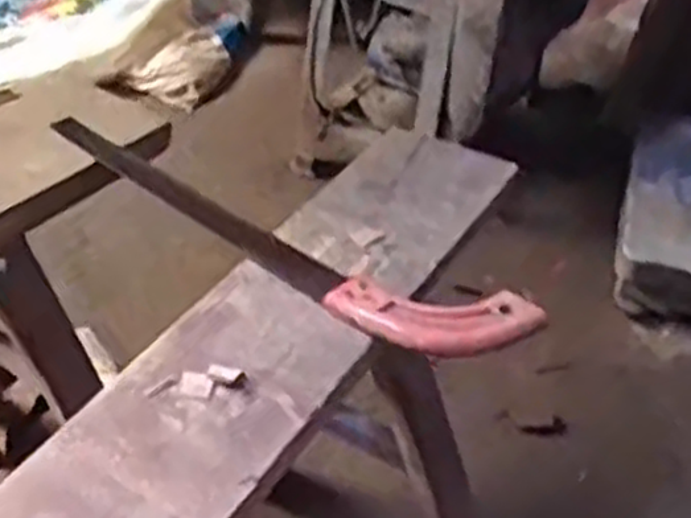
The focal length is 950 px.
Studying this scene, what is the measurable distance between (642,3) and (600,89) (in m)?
0.218

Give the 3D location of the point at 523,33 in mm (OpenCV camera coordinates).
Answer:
(284, -359, 1524)

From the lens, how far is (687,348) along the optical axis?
1379mm

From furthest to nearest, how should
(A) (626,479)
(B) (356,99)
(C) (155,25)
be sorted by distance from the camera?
(C) (155,25), (B) (356,99), (A) (626,479)

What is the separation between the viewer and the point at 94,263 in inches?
59.56

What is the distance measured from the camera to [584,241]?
158.9 cm

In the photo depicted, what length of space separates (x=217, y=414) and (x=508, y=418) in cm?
67.8

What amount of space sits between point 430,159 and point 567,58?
93.0cm

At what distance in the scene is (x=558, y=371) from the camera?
1336mm

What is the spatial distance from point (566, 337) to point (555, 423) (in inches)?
7.09

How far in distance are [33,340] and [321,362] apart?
1.117ft

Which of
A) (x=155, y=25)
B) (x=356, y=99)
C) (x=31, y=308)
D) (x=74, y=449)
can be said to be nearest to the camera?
(x=74, y=449)

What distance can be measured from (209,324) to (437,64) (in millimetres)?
794

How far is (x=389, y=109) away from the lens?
1645 millimetres

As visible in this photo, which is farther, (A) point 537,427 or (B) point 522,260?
(B) point 522,260

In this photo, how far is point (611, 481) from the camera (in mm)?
1187

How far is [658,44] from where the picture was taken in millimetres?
1764

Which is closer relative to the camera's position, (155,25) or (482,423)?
(482,423)

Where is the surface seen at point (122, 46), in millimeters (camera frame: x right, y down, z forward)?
(-436, -414, 1831)

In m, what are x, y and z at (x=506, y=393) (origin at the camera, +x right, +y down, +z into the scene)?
(0.216, 0.180, 1.289)

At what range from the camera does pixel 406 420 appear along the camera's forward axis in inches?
32.46

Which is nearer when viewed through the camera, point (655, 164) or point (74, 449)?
point (74, 449)

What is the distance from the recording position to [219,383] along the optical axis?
64.3 cm
